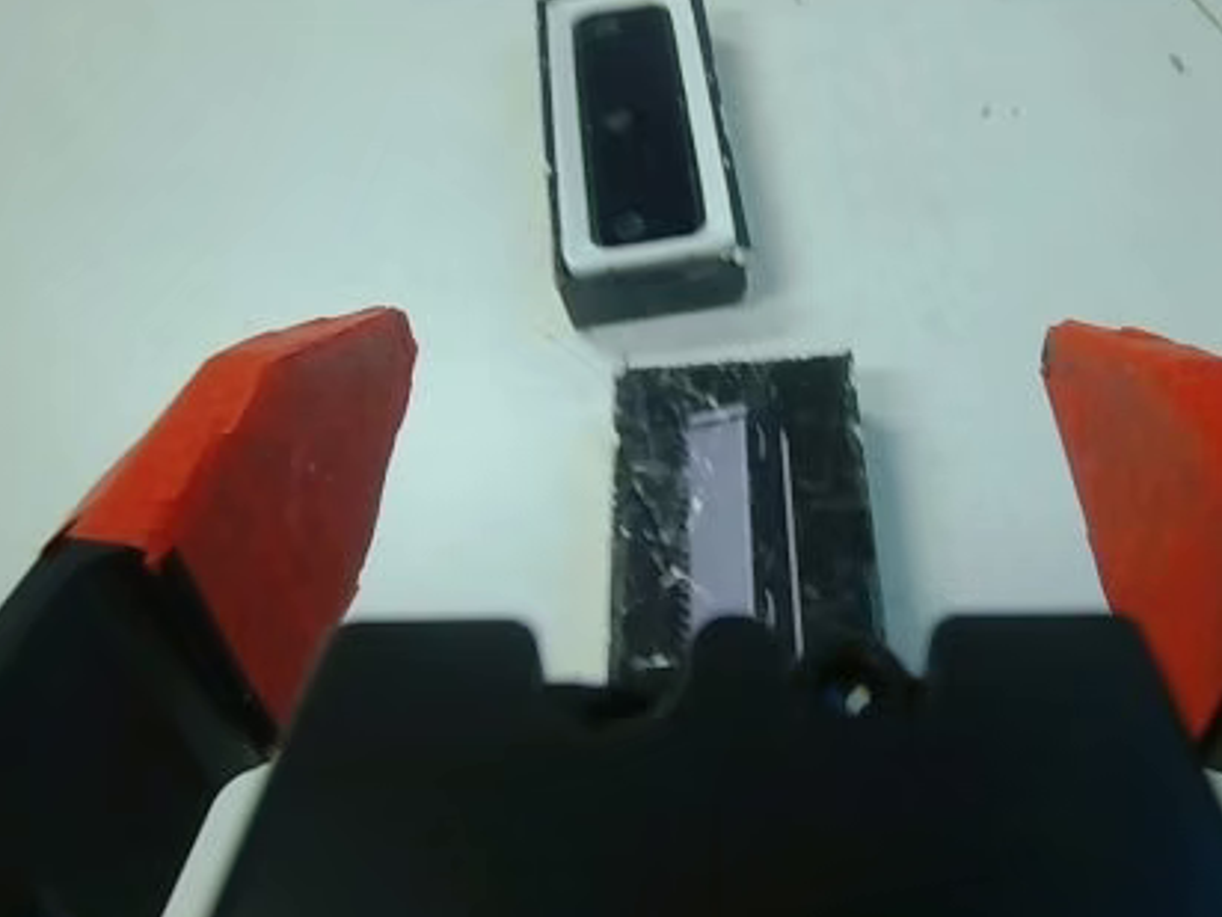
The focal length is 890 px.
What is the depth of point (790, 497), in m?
0.19
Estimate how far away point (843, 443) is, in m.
0.20
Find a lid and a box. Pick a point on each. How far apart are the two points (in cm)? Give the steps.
Lid: pixel (728, 517), depth ≈ 18.9 cm
Box: pixel (642, 277), depth ≈ 23.8 cm
Difference in the image plane ≈ 6.3 cm
Depth difference = 23.8 - 18.9 = 4.9 cm
Distance = √(difference in the image plane² + depth difference²) = √(6.3² + 4.9²) = 8.0 cm
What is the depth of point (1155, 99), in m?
0.27
